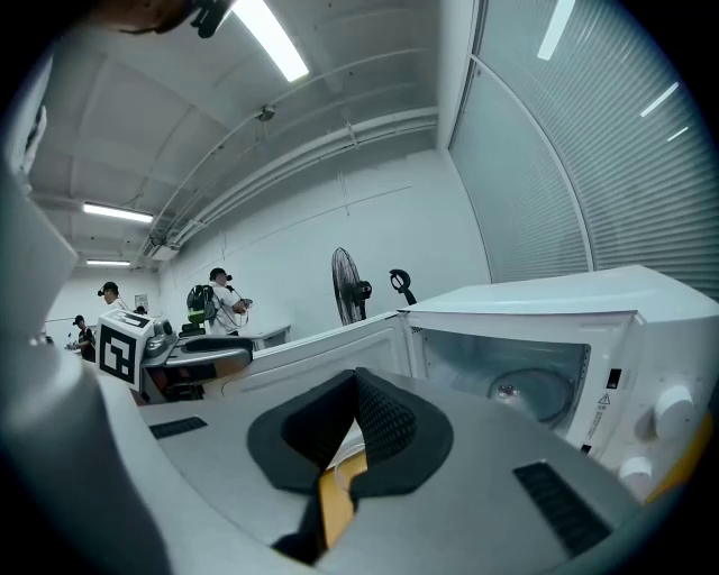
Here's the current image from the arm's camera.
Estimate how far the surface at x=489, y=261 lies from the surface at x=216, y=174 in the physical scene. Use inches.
153.2 inches

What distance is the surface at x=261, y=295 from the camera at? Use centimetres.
238.4 centimetres

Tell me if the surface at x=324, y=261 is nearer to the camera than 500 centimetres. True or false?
true

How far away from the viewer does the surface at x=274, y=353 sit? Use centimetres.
20.8 centimetres

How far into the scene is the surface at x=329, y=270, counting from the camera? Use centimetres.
209.1 centimetres

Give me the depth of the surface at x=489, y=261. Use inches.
52.8 inches

